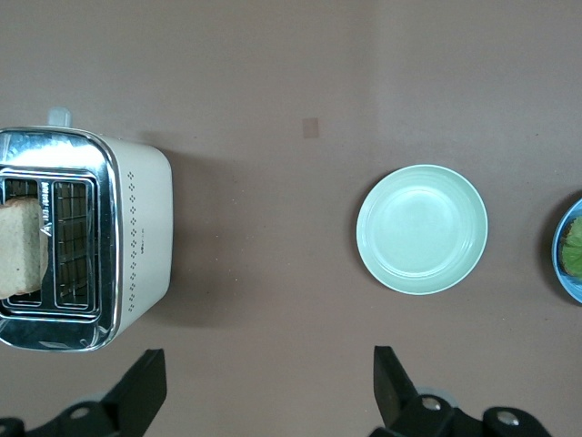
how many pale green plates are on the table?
there's one pale green plate.
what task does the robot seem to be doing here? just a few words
making or serving toast
how far do the fingers have to go forward to get to the toaster at [137, 247]
Give it in metres.
About 0.257 m.
The toaster at [137, 247]: lateral and vertical shift needed to align the TCP in metres?
Needs 0.177 m left and 0.010 m up to point at the toaster at [137, 247].
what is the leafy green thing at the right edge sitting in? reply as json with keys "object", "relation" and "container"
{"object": "leafy green thing", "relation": "in", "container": "blue dish"}
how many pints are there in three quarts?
there are six pints in three quarts.
